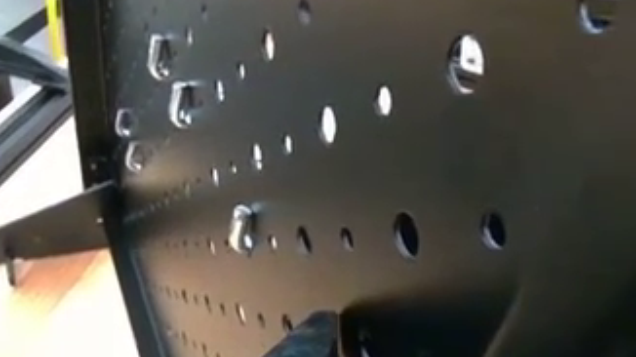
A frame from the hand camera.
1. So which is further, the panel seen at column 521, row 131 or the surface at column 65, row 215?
the surface at column 65, row 215
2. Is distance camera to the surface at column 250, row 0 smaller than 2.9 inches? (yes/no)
no
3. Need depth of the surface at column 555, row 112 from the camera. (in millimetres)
~62 millimetres
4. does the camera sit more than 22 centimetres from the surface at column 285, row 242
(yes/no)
no
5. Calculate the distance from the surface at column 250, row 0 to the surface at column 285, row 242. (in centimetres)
~5.2 centimetres
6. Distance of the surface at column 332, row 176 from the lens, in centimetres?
~11.1 centimetres
